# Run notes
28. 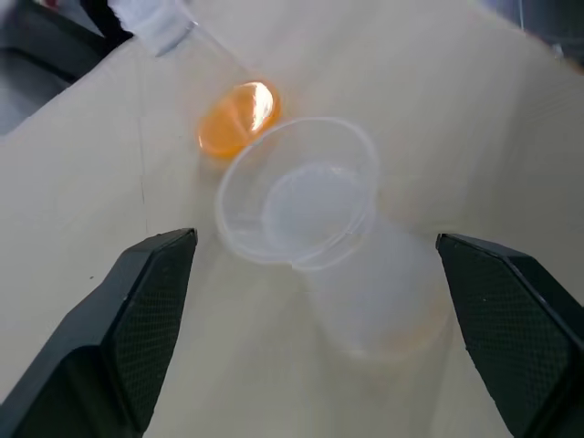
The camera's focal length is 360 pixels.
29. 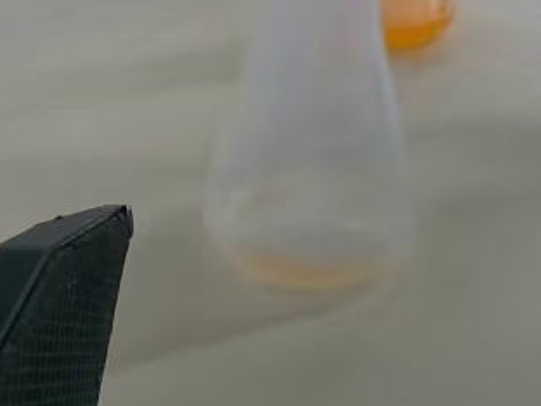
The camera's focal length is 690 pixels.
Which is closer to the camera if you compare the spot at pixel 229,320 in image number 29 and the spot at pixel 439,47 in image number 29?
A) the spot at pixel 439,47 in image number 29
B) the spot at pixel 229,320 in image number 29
B) the spot at pixel 229,320 in image number 29
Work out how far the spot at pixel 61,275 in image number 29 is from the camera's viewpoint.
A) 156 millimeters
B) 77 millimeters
B) 77 millimeters
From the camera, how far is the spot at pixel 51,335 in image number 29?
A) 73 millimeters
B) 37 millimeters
A) 73 millimeters
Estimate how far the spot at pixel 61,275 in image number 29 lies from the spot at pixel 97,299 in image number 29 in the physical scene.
12 millimeters
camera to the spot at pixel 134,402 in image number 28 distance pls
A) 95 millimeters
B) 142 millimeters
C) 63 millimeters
C) 63 millimeters
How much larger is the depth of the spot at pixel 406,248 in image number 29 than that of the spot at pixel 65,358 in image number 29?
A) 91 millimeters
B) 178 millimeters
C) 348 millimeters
B) 178 millimeters
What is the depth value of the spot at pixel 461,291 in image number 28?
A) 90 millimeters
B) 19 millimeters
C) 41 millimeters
A) 90 millimeters
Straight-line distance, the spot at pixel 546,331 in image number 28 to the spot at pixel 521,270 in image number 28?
13 millimeters
